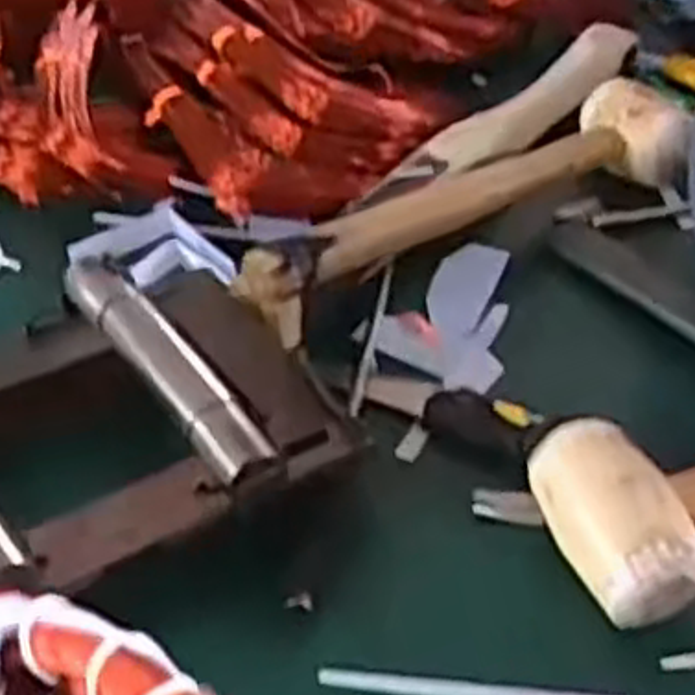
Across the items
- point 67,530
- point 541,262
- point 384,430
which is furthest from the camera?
point 541,262

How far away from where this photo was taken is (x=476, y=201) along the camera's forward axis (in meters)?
0.602

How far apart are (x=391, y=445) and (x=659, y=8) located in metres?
0.462

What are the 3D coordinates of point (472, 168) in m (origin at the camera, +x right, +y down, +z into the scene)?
(0.065, -0.091, 0.642)

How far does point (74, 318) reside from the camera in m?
0.533

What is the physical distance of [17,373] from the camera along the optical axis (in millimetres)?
514

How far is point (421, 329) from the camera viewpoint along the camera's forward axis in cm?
56.4

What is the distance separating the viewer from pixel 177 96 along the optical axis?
25.49 inches

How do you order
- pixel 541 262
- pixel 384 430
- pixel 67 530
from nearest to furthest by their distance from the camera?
pixel 67 530 → pixel 384 430 → pixel 541 262

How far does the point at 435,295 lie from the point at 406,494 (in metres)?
0.121

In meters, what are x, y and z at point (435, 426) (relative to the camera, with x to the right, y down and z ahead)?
(0.037, 0.033, 0.516)

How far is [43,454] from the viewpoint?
522 mm

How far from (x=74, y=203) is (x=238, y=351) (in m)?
0.180

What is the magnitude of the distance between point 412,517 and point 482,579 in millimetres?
40

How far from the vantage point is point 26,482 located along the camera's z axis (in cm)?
52.1

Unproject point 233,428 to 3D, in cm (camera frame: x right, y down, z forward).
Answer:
(-4.1, 3.0, 45.8)

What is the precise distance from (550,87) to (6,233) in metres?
0.299

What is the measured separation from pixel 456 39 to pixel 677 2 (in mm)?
155

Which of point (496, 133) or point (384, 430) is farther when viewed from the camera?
point (496, 133)

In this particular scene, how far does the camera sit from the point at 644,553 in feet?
1.350

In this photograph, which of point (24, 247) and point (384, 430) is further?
point (24, 247)

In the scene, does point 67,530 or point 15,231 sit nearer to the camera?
point 67,530

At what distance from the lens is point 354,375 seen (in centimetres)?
54.4
